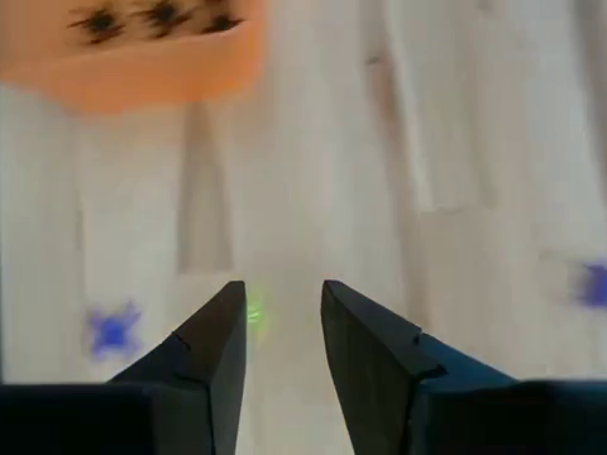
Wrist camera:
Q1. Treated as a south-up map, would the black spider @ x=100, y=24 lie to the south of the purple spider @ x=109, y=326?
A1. Yes.

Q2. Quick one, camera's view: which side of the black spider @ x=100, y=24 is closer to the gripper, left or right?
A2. Right.

